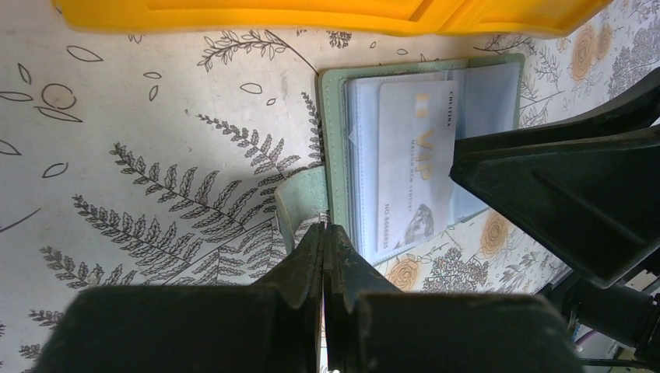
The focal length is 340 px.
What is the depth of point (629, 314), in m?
0.36
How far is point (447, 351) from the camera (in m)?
0.03
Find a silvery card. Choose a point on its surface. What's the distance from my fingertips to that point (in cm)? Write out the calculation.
Where the fingertips would meet: at (326, 232), depth: about 14.9 cm
Silvery card: at (418, 109), depth: about 16.9 cm
Forward = object depth - fingertip depth = 16.9 - 14.9 = 2.0 cm
Right of the fingertips: about 4.6 cm
Down from the fingertips: about -6.0 cm
Straight-line distance = sqrt(forward^2 + right^2 + down^2) = sqrt(2.0^2 + 4.6^2 + (-6.0)^2) = 7.8 cm
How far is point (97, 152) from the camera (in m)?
0.10
